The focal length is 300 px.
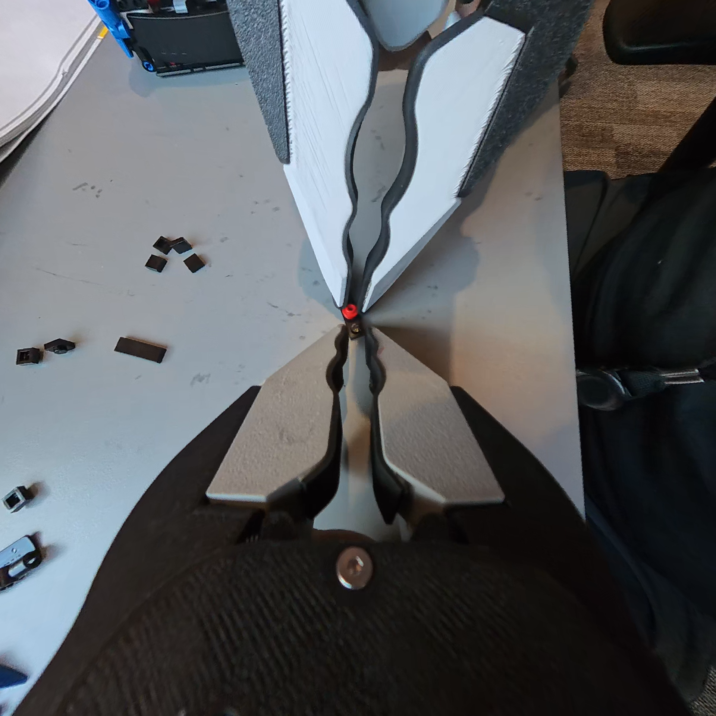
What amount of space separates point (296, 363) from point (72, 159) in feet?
0.693

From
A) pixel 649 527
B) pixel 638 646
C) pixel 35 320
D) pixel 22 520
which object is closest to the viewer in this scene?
pixel 638 646

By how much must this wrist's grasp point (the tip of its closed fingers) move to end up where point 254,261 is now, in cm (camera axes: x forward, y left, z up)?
(1.3, 5.7, 3.8)

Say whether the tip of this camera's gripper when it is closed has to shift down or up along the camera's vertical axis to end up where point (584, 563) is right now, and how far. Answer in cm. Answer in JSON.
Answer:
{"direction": "down", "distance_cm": 5.2}

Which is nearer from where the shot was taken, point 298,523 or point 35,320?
point 298,523

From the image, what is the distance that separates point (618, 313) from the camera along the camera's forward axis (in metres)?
0.192

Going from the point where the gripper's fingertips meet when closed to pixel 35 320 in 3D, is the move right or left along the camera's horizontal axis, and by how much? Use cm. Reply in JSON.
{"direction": "left", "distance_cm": 17.1}

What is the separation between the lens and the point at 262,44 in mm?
81

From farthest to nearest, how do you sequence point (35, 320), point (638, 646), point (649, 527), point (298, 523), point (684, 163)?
1. point (684, 163)
2. point (649, 527)
3. point (35, 320)
4. point (298, 523)
5. point (638, 646)

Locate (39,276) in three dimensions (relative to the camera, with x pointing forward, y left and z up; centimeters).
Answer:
(16.5, 17.5, 4.5)

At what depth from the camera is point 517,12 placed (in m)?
0.075

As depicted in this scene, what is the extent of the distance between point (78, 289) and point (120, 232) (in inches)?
1.53

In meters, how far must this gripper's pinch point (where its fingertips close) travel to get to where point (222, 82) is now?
0.191

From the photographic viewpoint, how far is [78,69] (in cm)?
20.0

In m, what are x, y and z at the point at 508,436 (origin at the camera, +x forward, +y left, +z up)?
(0.078, -0.039, -0.020)

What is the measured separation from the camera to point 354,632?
1.69 inches

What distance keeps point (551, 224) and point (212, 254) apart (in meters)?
0.189

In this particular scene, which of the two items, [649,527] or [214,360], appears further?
[649,527]

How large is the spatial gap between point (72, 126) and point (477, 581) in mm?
304

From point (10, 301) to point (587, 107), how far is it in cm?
153.9

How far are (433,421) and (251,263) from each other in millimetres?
134

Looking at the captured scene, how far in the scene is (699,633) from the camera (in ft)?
0.677

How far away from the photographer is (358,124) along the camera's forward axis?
93mm

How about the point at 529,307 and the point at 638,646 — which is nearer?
the point at 638,646

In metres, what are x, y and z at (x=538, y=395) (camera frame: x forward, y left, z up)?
(0.146, -0.087, -0.018)

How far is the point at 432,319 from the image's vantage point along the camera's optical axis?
156 mm

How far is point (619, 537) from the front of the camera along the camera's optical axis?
214 mm
